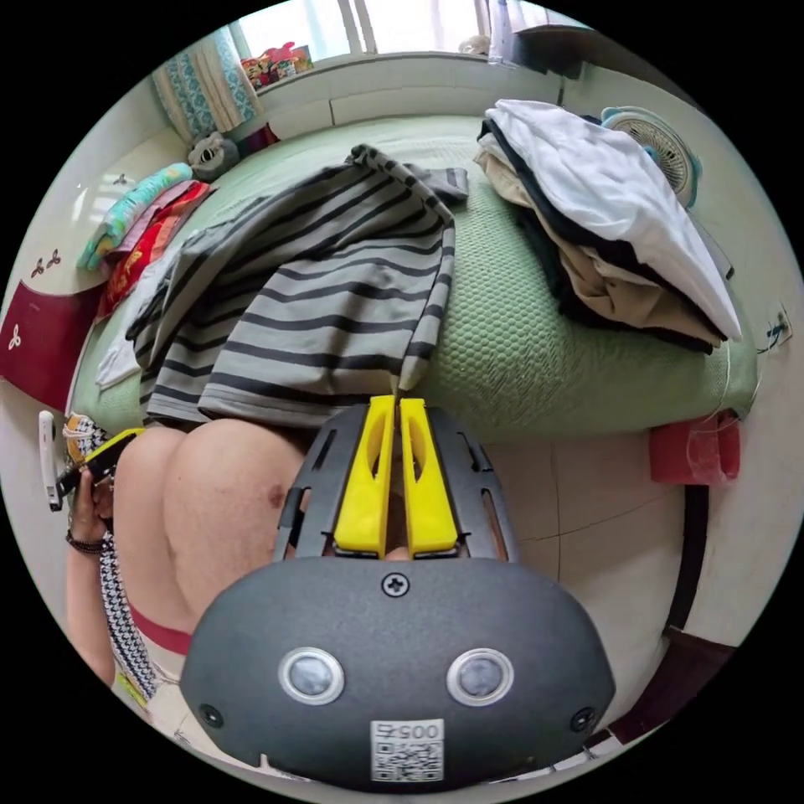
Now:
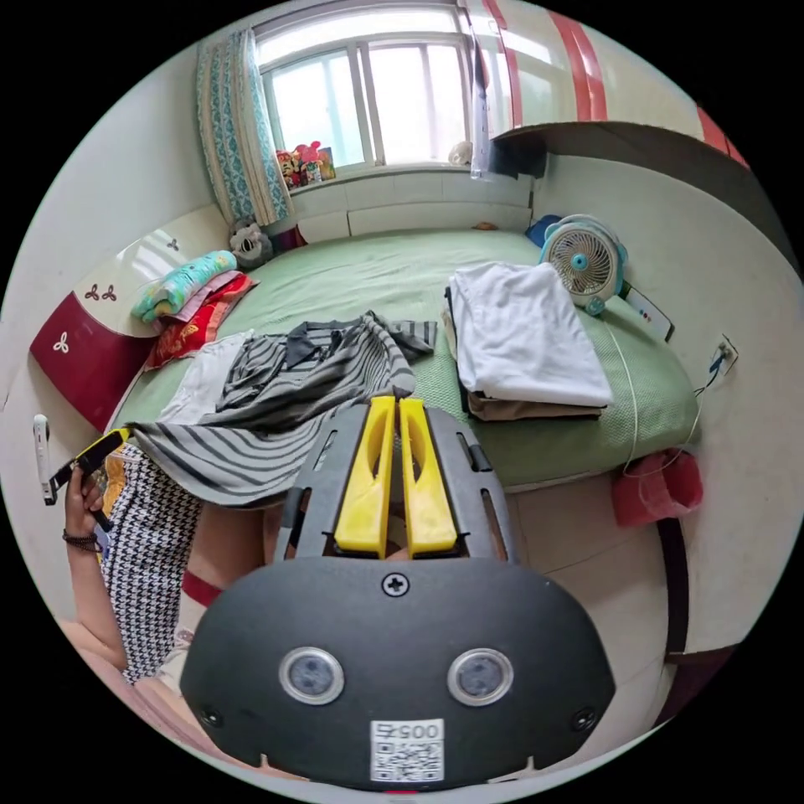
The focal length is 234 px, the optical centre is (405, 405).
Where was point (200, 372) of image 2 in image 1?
[138, 302]
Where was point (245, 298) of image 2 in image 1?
[202, 206]
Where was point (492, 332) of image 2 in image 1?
[597, 160]
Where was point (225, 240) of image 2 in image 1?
[182, 158]
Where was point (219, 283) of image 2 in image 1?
[168, 198]
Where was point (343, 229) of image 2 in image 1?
[325, 118]
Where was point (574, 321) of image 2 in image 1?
[679, 207]
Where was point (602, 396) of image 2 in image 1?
[735, 323]
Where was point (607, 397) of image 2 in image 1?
out of view
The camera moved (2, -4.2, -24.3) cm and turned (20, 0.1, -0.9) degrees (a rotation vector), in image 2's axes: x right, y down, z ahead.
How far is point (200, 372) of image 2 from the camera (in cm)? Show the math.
In image 1: (138, 302)
Lens distortion: too large to triangulate
Estimated depth ~ 64.9 cm
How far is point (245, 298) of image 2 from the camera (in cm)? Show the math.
In image 1: (202, 206)
Lens distortion: too large to triangulate
Estimated depth ~ 103.0 cm
